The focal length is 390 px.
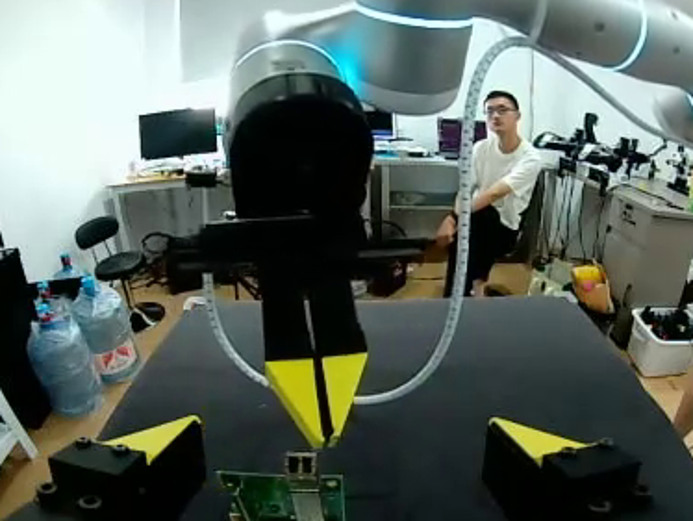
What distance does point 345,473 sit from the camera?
0.331m

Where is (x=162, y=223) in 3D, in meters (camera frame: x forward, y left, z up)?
(2.997, 1.537, 0.324)

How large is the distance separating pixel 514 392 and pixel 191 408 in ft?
1.267

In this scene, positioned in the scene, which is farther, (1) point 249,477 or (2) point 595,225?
(2) point 595,225

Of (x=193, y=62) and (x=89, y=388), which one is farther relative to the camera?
(x=193, y=62)

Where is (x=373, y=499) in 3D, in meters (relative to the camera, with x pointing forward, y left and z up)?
(0.301, -0.025, -0.213)

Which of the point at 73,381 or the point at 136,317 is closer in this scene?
the point at 73,381

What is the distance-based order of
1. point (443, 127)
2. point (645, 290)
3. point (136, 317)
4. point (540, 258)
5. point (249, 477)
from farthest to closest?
point (443, 127) → point (540, 258) → point (136, 317) → point (645, 290) → point (249, 477)

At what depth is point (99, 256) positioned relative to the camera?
216.2cm

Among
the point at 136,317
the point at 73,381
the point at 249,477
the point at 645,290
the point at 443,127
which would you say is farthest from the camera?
the point at 443,127

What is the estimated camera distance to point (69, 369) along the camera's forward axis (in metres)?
1.236

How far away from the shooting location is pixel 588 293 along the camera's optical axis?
146.3cm

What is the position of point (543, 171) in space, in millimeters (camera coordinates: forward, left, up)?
(2312, -1307, 604)

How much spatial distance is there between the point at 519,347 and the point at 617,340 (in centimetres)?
164.5

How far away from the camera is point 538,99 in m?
2.554

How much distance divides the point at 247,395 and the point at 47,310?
4.620 feet

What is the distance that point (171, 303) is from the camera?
2.298 meters

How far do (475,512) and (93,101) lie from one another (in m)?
2.835

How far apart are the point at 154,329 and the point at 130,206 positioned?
1164mm

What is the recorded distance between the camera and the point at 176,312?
2.189 metres

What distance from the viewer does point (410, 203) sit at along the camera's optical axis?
8.602 ft

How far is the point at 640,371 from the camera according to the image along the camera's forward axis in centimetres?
140.6

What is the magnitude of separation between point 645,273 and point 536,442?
6.541 feet
